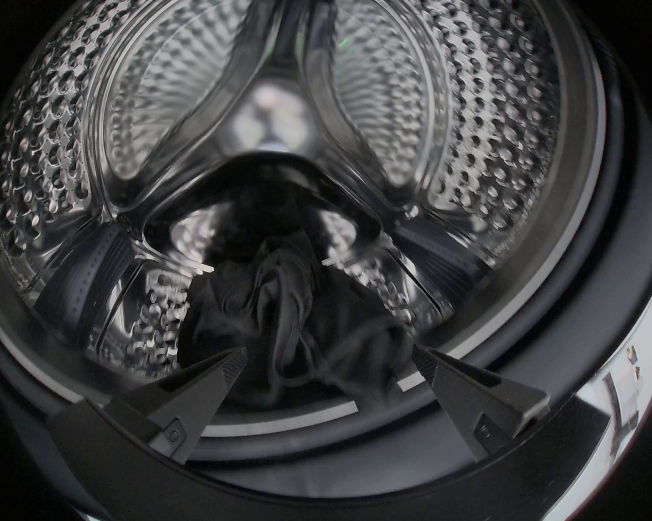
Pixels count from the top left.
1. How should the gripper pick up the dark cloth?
Pinch a raised fold, then lift gently.
2. Say how far the spot at pixel <256, 104> is from the steel drum located at <435, 135>. [m]
I'd say 0.262 m.
3. Who's closer to the camera, the spot at pixel <388, 403> or the spot at pixel <366, 142>?
Going with the spot at pixel <388, 403>.
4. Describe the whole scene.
The camera looks into a shiny metal washing machine drum with a dimpled, perforated wall. A crumpled piece of dark fabric lies at the bottom of the drum. Two dark gripper fingers reach in from the lower part of the view, one on each side of the fabric.
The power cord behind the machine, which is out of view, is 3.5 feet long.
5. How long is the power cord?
3.5 feet
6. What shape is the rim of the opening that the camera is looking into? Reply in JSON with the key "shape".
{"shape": "round"}
